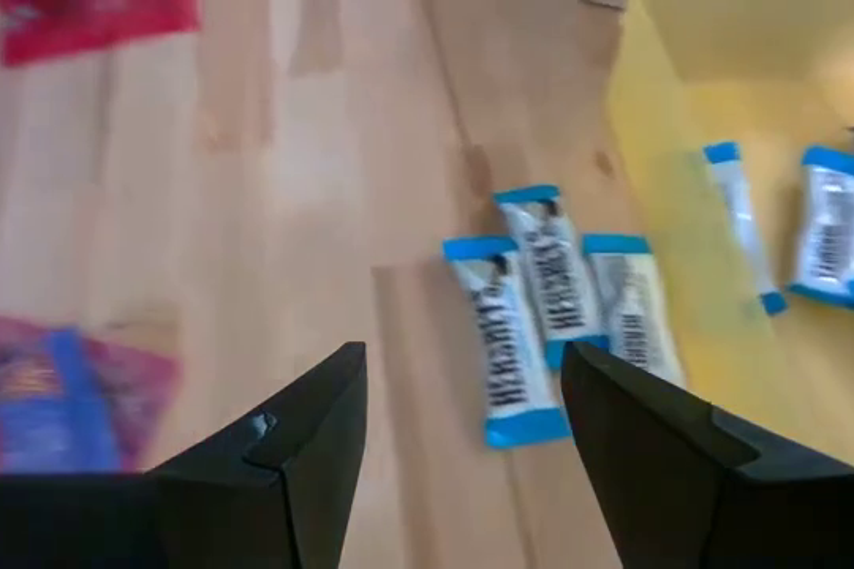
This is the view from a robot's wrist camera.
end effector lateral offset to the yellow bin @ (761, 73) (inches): 7 to the right
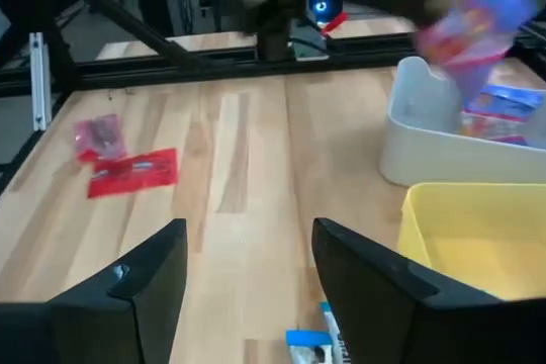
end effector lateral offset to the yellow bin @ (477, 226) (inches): 8 to the right
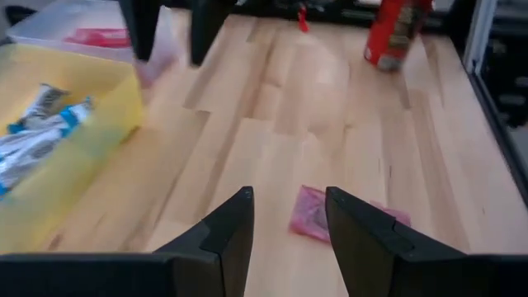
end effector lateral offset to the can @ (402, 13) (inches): 7 to the right
